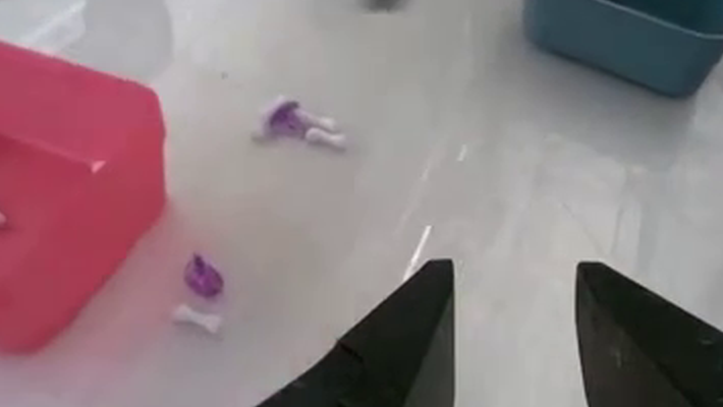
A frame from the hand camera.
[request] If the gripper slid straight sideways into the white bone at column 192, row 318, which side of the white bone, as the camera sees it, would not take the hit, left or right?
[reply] Left.
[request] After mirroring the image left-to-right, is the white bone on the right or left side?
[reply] Right.
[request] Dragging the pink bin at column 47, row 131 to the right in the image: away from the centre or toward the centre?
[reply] Toward the centre.
